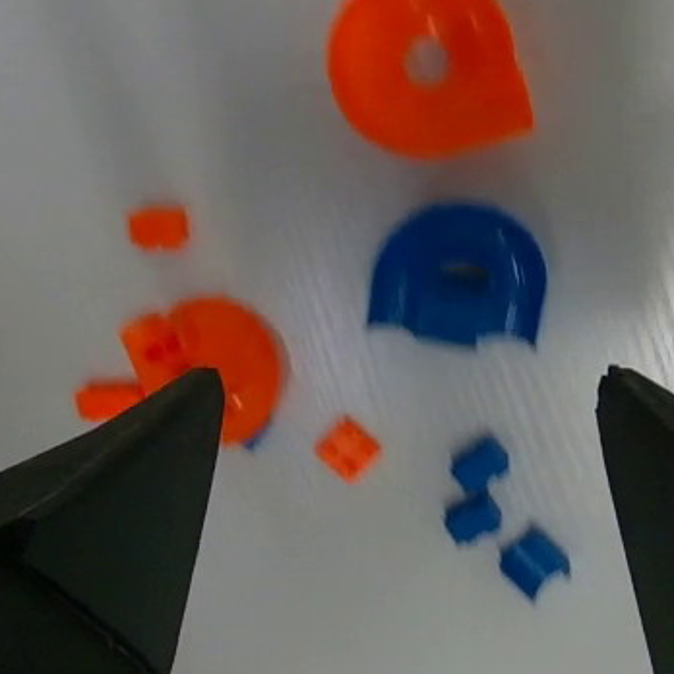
- the orange rounded lego @ (x=428, y=82) lateral displacement from the jaws (cm; count right as positive): 0.5
- fingertip-to-orange brick @ (x=345, y=450) distance (cm): 10.1
- the orange rounded lego @ (x=428, y=82) depth along approach from the jaw tips (cm): 9.1
